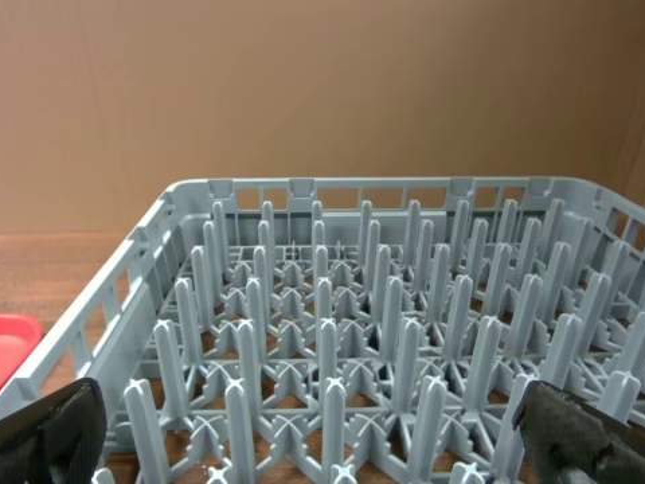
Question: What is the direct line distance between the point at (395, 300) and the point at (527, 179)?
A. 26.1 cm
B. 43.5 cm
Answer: A. 26.1 cm

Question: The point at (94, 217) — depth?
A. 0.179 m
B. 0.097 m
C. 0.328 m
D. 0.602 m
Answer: D. 0.602 m

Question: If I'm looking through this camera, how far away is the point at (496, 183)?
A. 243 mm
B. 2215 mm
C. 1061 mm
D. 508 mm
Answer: D. 508 mm

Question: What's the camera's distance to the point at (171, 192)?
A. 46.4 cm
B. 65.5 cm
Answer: A. 46.4 cm

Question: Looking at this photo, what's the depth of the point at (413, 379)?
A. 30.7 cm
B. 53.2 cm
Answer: A. 30.7 cm

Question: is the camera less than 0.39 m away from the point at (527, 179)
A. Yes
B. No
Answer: B. No

